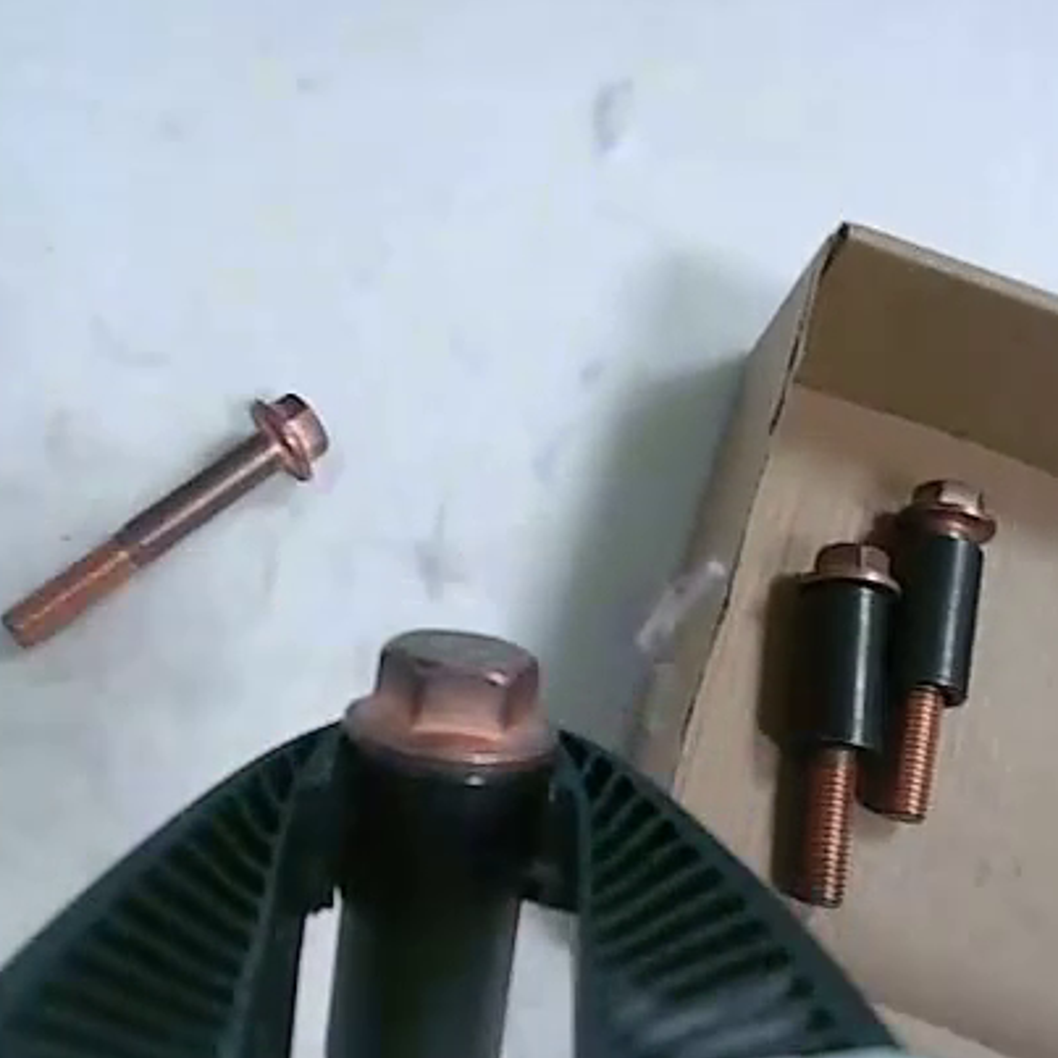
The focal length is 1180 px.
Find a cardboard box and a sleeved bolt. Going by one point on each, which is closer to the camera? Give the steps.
Cardboard box: at (752, 494), depth ≈ 21.6 cm
Sleeved bolt: at (444, 891), depth ≈ 11.9 cm
Compare the depths: 11.9 < 21.6
Answer: sleeved bolt
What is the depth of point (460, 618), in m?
0.250
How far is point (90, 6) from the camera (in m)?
0.297
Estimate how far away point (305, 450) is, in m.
0.246
